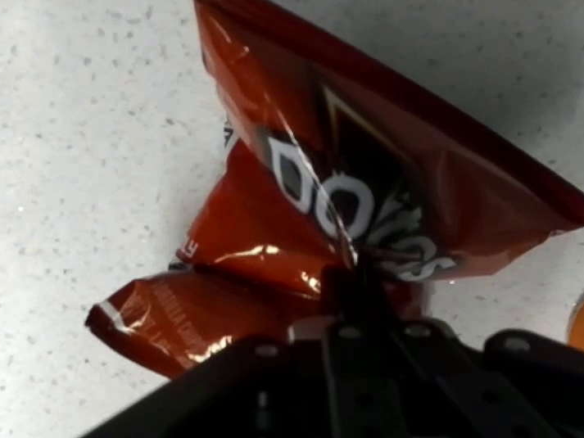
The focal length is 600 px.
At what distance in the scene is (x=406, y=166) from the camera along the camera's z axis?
0.15 m

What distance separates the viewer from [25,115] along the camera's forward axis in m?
0.21

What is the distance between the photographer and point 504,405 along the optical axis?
0.10m

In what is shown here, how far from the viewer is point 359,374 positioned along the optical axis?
0.350 feet

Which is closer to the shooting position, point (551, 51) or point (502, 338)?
point (502, 338)

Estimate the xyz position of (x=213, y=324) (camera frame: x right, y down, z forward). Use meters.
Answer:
(-0.022, 0.030, 0.165)

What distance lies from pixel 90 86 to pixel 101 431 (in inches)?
5.74

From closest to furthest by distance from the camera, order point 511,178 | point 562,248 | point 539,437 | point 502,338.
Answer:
point 539,437 → point 502,338 → point 511,178 → point 562,248

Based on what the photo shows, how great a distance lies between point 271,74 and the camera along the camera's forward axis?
142mm

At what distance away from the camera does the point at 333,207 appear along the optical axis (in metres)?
0.15

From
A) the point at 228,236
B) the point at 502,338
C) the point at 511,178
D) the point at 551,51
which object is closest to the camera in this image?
the point at 502,338

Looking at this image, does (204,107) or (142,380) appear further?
(142,380)

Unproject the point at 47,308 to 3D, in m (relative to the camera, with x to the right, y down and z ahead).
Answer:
(-0.095, 0.035, 0.225)

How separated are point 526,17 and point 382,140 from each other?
0.12 metres

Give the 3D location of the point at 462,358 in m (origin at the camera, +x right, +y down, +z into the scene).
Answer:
(0.033, 0.027, 0.119)

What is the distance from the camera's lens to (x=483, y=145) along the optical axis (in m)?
0.15

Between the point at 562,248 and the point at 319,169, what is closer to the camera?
the point at 319,169

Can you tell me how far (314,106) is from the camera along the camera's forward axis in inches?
5.60

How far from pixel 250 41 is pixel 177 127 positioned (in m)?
0.08

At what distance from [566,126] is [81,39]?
0.603ft

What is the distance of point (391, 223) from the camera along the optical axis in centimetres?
15.1

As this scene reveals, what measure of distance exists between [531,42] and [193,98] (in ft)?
0.41
